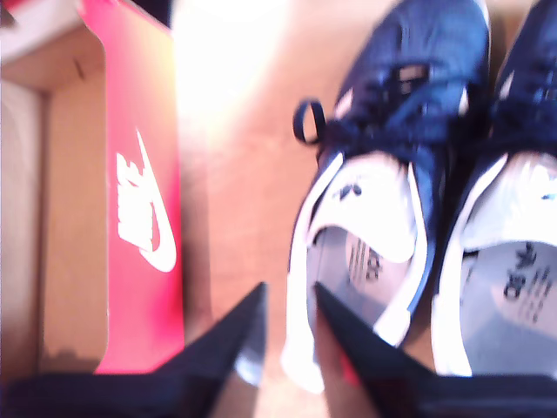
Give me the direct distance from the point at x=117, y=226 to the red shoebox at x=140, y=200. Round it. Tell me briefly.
Roughly 0.03 m.
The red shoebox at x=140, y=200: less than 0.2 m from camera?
No
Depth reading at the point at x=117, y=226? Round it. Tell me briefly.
About 0.29 m.
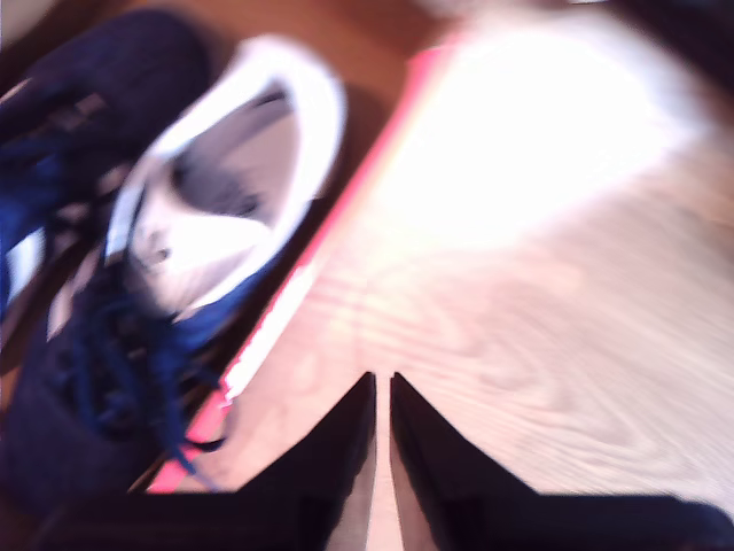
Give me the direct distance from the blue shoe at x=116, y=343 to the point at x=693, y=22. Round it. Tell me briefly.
Roughly 0.40 m.
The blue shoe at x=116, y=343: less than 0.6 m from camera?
Yes
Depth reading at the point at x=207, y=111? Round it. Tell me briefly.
About 0.25 m.
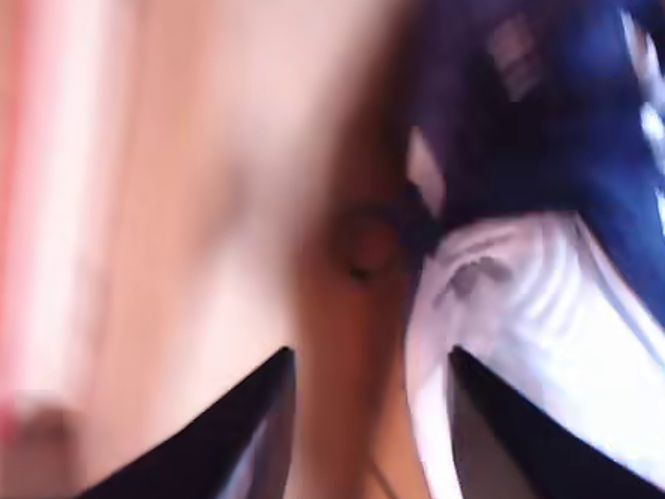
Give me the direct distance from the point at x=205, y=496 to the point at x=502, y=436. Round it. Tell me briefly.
Roughly 0.04 m.
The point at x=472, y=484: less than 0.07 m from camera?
No
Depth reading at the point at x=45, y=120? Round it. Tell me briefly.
About 0.34 m.
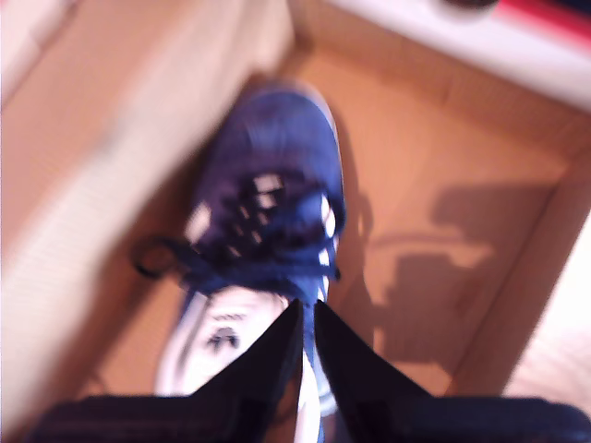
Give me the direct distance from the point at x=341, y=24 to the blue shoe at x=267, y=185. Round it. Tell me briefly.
Roughly 0.11 m.
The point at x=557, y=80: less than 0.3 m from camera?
Yes
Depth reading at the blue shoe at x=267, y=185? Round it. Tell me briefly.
About 0.24 m.
